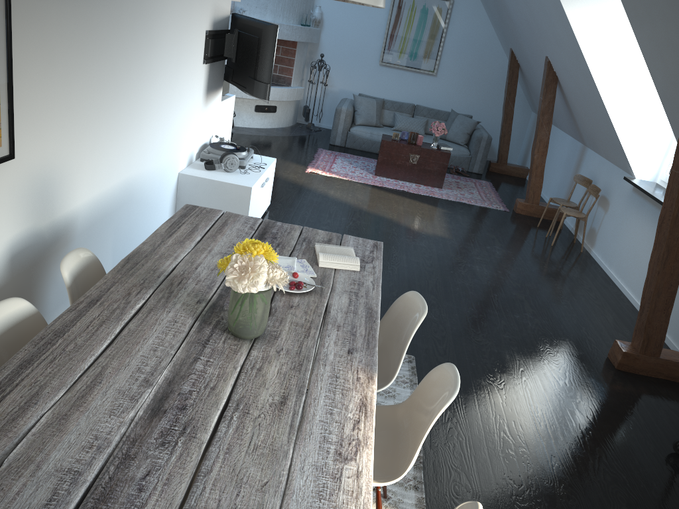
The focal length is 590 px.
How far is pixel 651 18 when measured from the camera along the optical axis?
354cm

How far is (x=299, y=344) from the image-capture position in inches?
84.7

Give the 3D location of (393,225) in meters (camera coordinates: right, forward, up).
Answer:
(0.56, 6.07, 0.30)

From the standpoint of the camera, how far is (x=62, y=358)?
1.83 metres

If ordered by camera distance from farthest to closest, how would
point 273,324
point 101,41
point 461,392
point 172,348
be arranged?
point 461,392, point 101,41, point 273,324, point 172,348

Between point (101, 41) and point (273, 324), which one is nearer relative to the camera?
point (273, 324)

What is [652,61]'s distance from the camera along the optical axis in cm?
385

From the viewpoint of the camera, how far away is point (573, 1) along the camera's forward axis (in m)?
5.17

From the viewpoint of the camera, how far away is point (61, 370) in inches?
70.1

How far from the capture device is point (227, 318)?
223 centimetres

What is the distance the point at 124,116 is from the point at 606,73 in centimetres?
424

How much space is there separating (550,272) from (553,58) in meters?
2.53

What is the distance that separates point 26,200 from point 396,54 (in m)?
8.10

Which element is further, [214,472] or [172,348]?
[172,348]

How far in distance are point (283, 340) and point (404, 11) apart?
8557 millimetres

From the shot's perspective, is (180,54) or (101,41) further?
(180,54)

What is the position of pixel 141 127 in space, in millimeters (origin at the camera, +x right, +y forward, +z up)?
(-1272, 3779, 816)

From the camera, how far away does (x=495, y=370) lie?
377 cm

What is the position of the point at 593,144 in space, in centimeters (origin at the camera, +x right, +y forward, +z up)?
(290, 670, 126)

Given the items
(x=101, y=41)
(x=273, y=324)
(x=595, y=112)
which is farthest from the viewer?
(x=595, y=112)

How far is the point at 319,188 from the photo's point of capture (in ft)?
22.4

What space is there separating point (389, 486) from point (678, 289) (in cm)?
321

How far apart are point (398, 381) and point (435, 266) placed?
198 centimetres
